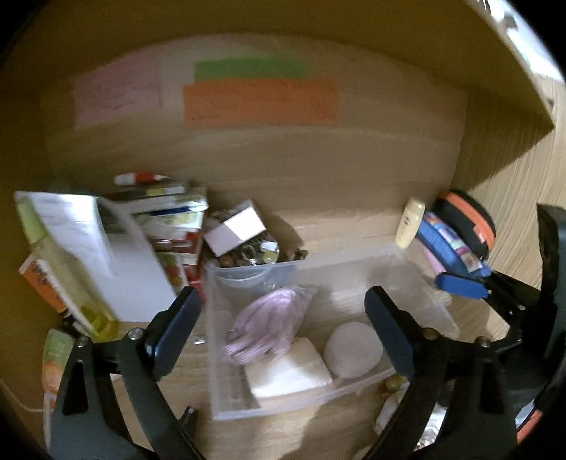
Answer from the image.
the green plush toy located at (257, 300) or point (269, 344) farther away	Not in frame.
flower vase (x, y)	Not in the image.
